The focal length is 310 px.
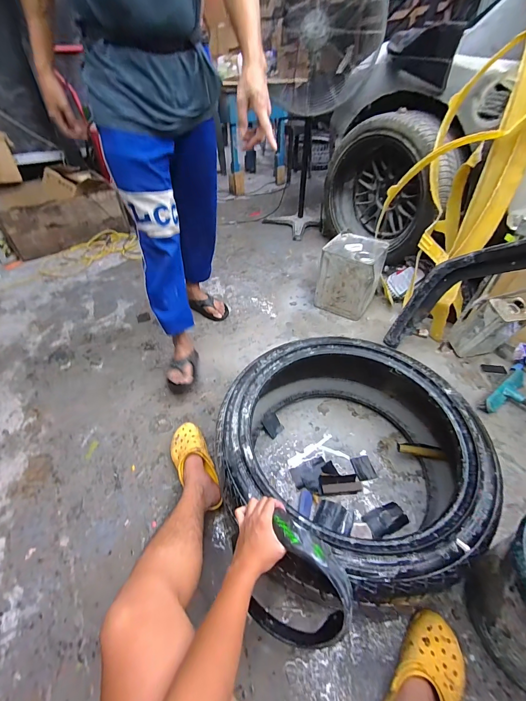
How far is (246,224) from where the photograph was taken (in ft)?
7.573

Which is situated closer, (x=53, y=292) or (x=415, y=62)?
(x=415, y=62)

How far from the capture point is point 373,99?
1571mm

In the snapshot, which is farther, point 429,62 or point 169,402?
point 429,62

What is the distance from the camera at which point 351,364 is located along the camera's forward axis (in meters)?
1.156

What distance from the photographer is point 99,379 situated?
1189 mm

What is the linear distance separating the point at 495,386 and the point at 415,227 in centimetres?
83.2

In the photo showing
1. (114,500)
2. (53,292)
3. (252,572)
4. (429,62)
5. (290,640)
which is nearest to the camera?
(252,572)

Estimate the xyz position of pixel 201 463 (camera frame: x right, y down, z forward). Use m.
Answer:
(-0.171, 0.315, 0.865)

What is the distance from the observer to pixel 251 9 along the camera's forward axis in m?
0.646

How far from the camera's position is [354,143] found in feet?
5.218

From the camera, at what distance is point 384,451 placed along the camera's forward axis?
99.0 cm

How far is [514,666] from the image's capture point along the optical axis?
579mm

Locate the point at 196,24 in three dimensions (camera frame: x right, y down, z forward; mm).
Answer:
(-167, -820, 783)

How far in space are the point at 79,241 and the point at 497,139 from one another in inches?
88.77

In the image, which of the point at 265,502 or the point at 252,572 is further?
the point at 265,502

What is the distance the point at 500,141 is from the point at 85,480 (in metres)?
1.844

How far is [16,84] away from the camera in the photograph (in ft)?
6.376

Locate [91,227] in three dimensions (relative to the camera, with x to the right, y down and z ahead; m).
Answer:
(-1.118, -0.799, 2.023)

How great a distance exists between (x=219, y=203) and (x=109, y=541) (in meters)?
2.446

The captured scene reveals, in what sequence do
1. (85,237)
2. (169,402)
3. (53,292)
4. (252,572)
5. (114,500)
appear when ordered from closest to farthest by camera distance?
1. (252,572)
2. (114,500)
3. (169,402)
4. (53,292)
5. (85,237)

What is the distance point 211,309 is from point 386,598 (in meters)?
1.195

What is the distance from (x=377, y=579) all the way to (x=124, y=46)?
4.144 ft
